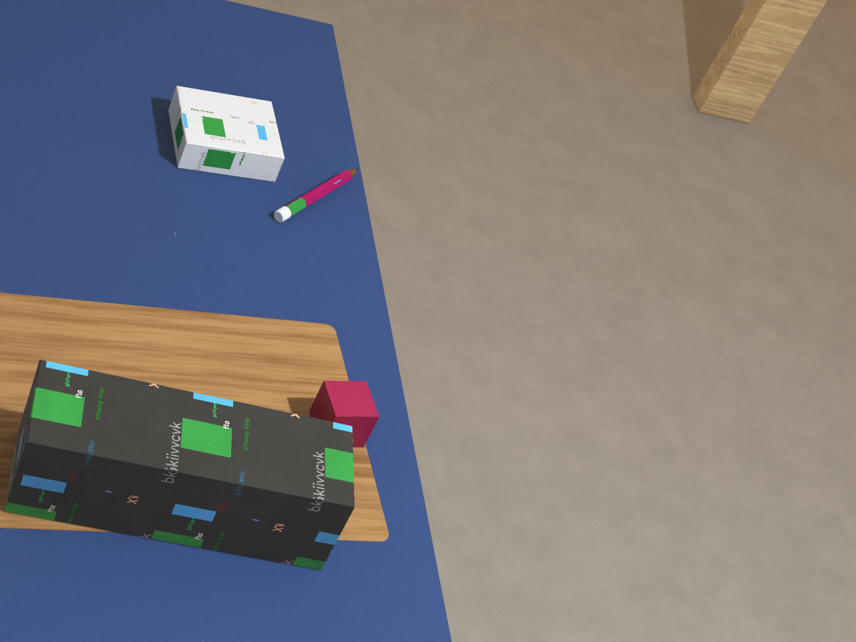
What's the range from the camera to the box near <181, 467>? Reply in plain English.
The depth of the box near <181, 467> is 98 cm.
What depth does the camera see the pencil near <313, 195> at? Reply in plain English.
The distance between the lens and the pencil near <313, 195> is 131 cm.
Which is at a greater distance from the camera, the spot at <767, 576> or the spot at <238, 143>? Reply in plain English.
Of the spot at <767, 576> and the spot at <238, 143>, the one farther from the camera is the spot at <767, 576>.
